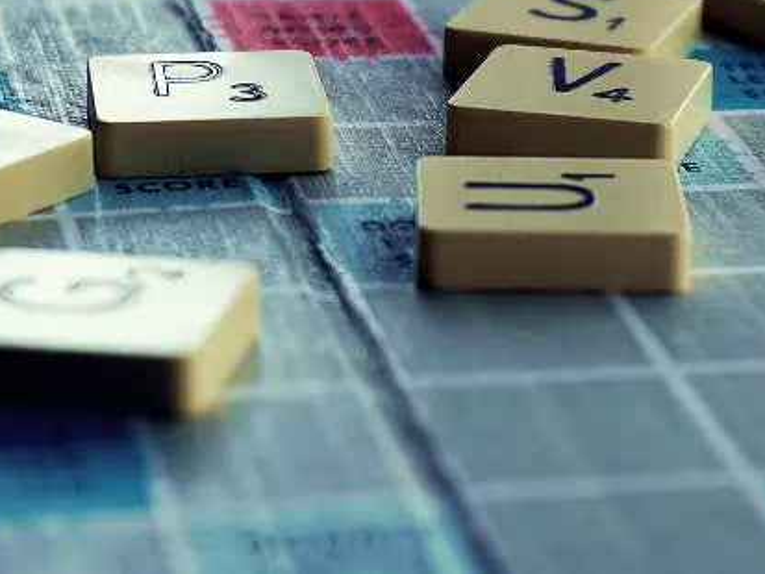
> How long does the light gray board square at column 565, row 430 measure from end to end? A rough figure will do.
2 cm
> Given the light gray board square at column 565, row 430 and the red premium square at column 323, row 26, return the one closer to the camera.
the light gray board square
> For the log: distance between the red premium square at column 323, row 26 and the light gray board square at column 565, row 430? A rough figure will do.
10 cm
